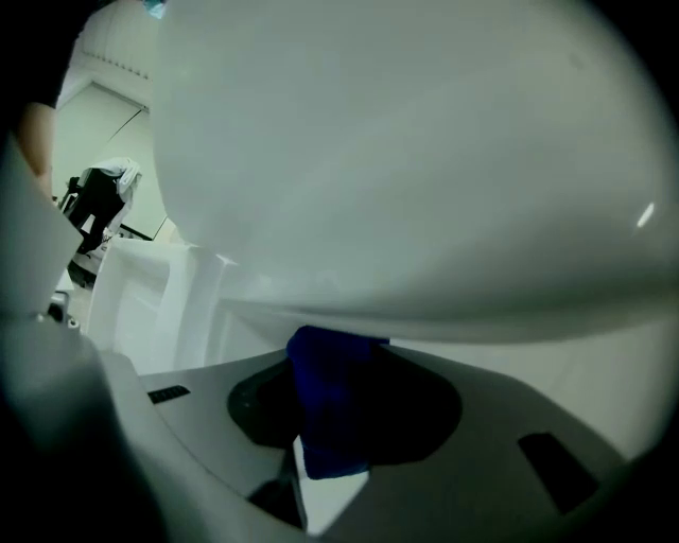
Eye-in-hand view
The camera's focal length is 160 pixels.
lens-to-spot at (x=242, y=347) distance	8.3 cm.
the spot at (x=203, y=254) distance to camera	9.5 cm.
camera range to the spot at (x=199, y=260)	9.2 cm.
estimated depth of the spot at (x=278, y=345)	9.6 cm.
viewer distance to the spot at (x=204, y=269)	9.3 cm.
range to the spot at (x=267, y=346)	9.3 cm.
